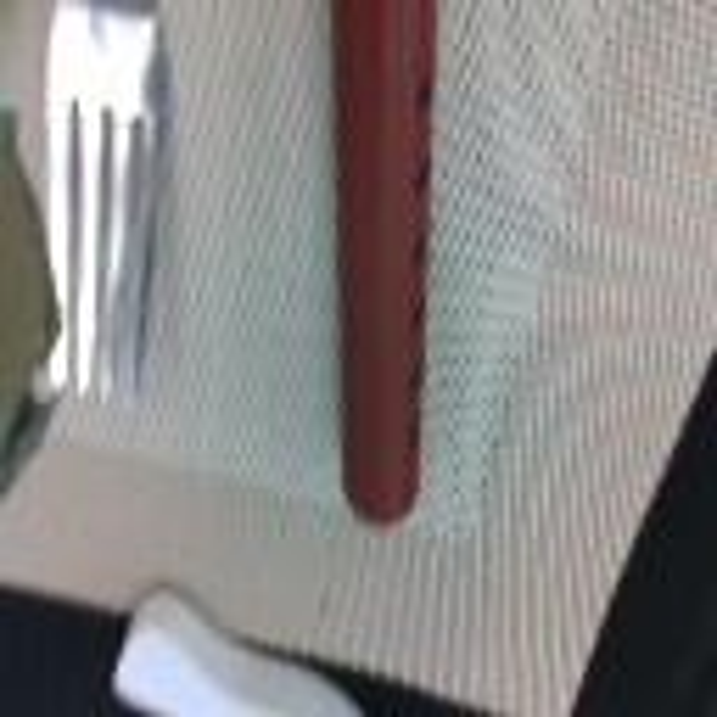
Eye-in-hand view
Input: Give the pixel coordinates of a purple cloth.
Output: I can't find the purple cloth in this picture.
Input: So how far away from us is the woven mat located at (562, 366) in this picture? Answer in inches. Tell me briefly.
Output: The z-distance from the camera to the woven mat located at (562, 366) is 6.8 in.
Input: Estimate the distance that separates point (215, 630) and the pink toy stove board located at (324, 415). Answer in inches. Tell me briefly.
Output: This image doesn't seem to have a pink toy stove board in it.
